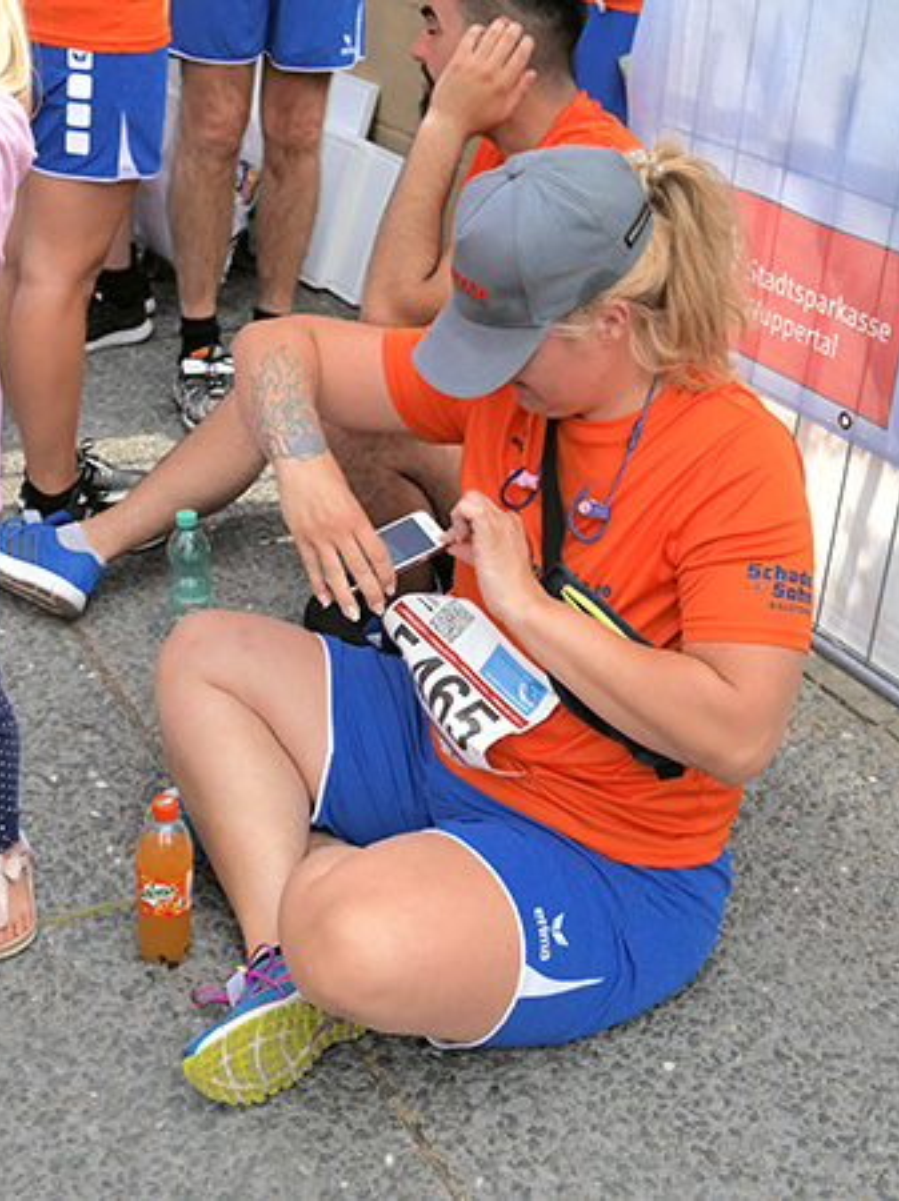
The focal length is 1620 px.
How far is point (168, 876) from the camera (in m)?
2.639
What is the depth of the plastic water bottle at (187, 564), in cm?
377.1
